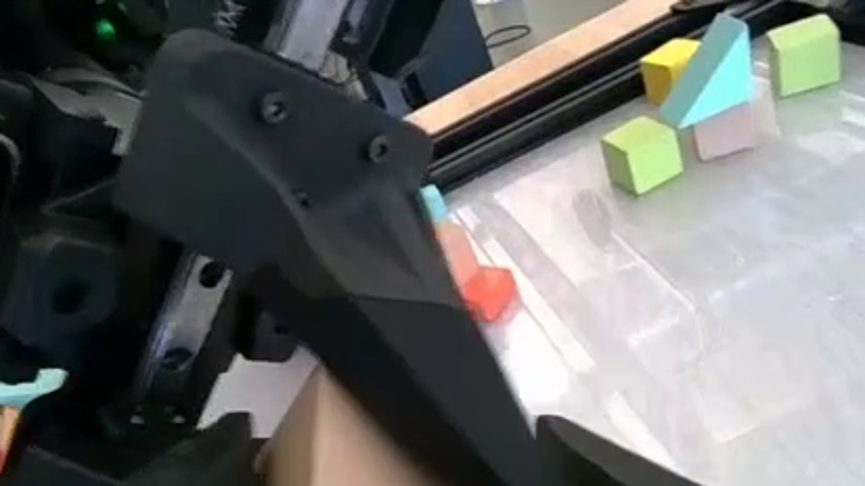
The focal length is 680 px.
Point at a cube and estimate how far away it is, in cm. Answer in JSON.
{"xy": [803, 40], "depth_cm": 37.8}
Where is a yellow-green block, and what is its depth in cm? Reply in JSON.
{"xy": [639, 149], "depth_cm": 37.9}
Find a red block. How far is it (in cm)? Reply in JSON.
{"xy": [491, 288], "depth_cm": 37.0}
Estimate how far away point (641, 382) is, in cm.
29.8
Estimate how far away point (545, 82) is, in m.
0.519
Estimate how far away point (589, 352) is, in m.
0.324
